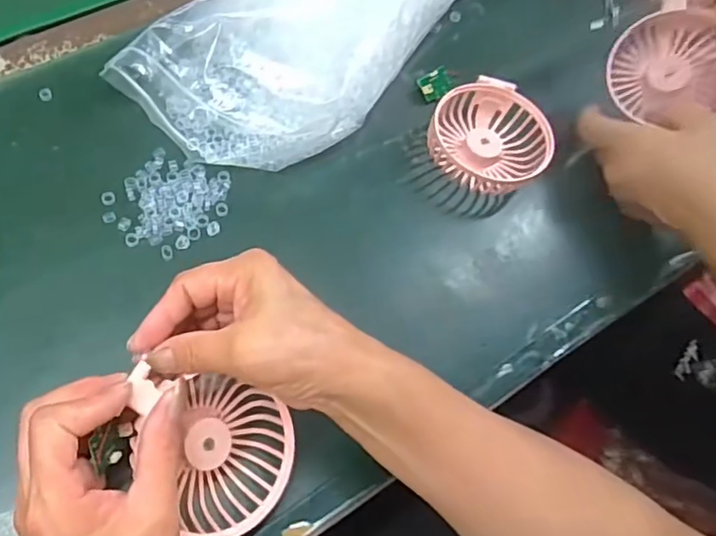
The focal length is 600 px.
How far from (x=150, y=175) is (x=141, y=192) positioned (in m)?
0.02

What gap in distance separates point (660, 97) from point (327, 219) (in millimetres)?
276

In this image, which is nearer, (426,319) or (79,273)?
(79,273)

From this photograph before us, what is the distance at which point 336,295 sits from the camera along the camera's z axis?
1.398 ft

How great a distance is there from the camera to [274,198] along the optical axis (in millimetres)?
443

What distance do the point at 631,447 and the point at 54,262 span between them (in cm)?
60.4

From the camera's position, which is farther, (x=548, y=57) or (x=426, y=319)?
(x=548, y=57)

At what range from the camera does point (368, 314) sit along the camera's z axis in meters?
0.42

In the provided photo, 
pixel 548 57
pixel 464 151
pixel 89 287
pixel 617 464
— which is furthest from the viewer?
pixel 617 464

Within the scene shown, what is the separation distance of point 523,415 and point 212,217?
668 mm

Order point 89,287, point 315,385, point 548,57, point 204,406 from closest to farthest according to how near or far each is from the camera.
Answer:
point 315,385 < point 204,406 < point 89,287 < point 548,57

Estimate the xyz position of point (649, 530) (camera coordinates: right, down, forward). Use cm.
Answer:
(14.0, 13.0, 35.9)

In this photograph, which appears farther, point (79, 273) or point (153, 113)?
point (153, 113)

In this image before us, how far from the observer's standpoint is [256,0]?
1.511ft

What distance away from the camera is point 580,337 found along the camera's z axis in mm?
459

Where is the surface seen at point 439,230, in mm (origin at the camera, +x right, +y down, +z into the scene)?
(56, -31, 472)

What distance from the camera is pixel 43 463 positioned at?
0.25 metres

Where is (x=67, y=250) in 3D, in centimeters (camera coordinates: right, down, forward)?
(-20.2, -1.2, 38.3)

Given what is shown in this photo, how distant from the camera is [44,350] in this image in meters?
0.36

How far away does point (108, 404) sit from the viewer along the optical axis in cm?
27.7

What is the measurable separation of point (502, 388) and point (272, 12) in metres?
0.33

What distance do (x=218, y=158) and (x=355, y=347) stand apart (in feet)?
0.68

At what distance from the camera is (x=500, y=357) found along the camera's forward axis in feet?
1.43
